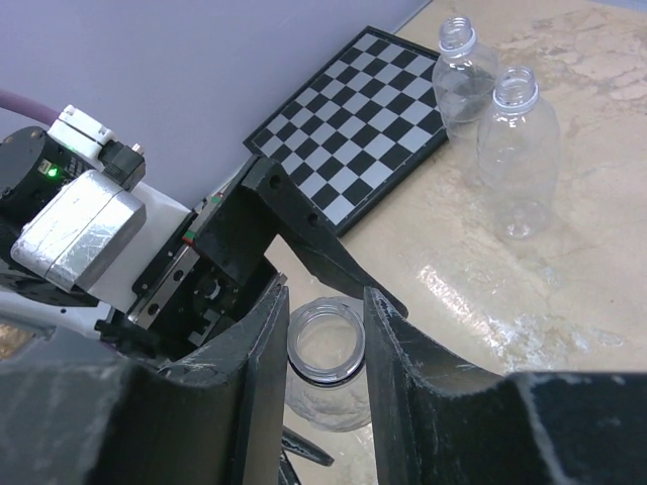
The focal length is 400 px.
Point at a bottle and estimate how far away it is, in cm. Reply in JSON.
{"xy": [520, 136], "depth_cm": 31.1}
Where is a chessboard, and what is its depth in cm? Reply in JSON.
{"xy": [362, 123], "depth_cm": 60.8}
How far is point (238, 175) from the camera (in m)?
0.21
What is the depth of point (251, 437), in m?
0.03
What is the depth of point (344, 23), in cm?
71.1
